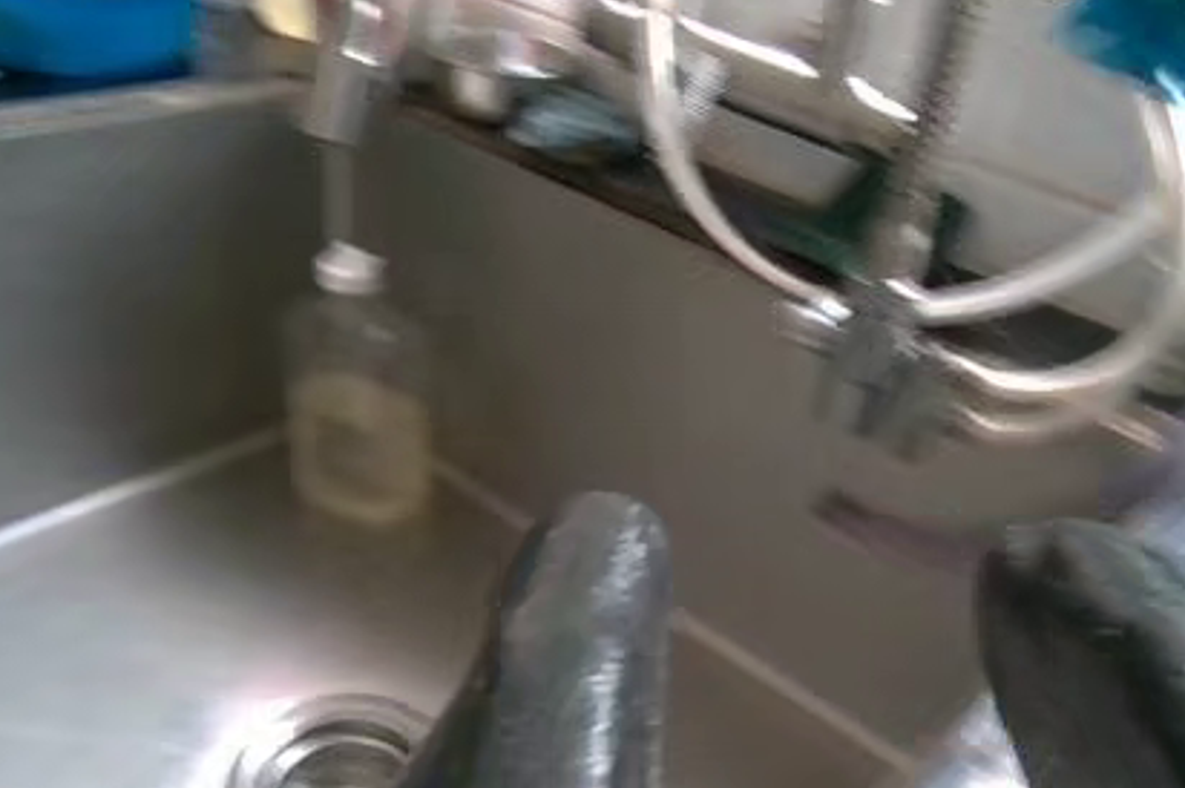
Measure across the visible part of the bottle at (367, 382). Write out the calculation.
Real span ≈ 7.9 cm
Edges: (290, 387), (425, 380)
Span in the image = √((425 - 290)² + (387 - 380)²) = 135 px
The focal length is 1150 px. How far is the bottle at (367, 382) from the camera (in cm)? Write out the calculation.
Distance from the camera = focal length · real span / span in the image = 1150 · 7.9 / 135 = 67.3 cm
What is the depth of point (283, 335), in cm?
70.3
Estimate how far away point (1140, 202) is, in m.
0.46
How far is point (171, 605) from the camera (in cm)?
63.5
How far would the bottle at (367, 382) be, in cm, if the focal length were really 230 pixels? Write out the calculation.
Distance from the camera = focal length · real span / span in the image = 230 · 7.9 / 135 = 13.5 cm
